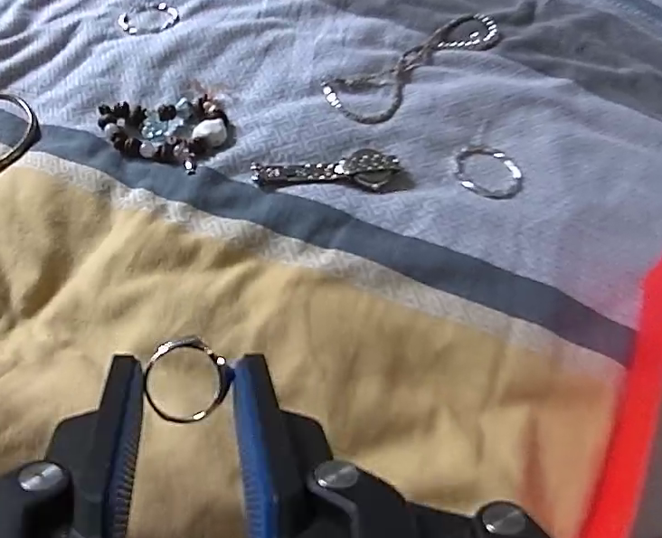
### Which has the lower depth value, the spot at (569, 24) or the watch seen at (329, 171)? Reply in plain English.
The watch seen at (329, 171) is closer to the camera.

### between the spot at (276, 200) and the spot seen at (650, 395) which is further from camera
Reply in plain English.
That's the spot at (276, 200).

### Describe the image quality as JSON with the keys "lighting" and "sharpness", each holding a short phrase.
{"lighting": "bright, with soft shadows in the fabric folds", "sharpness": "slightly soft and grainy"}

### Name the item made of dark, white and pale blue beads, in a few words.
A beaded bracelet

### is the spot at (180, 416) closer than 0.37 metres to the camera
yes

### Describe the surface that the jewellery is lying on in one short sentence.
The jewellery is lying on wrinkled fabric with yellow, dark blue-grey and pale blue-grey areas.

